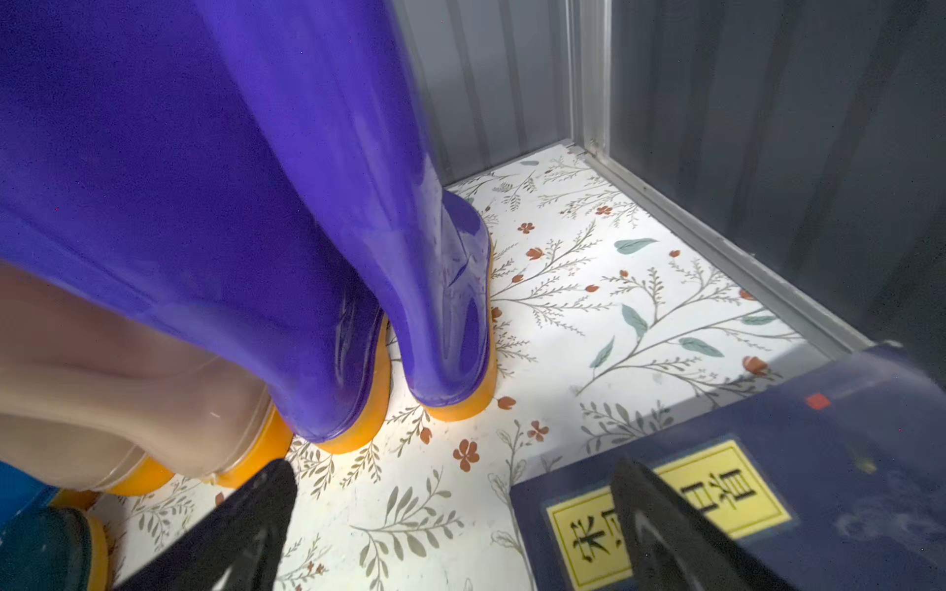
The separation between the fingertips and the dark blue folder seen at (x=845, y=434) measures 7 inches.
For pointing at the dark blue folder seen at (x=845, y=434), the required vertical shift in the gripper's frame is down.
